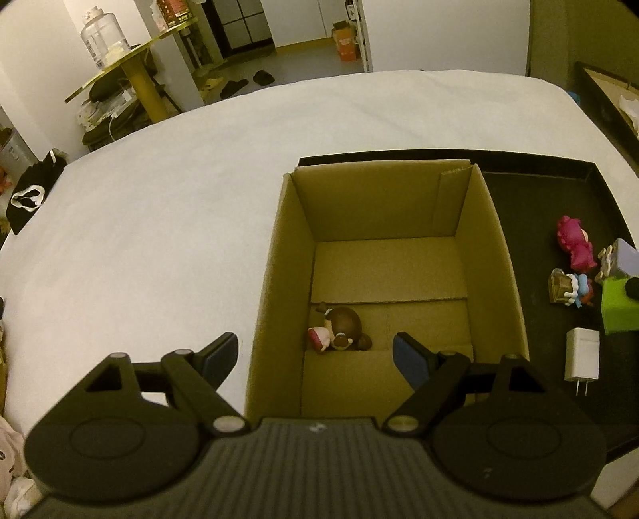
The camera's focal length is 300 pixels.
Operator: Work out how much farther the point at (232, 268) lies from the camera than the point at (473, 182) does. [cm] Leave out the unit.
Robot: 11.5
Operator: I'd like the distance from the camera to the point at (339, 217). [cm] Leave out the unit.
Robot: 25.3
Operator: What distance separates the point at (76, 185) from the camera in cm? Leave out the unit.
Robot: 60.0
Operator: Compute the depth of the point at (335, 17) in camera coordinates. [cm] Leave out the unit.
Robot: 173.8
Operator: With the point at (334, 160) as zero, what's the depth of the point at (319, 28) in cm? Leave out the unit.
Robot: 151.5
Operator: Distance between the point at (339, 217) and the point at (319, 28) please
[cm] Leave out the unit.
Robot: 245.8
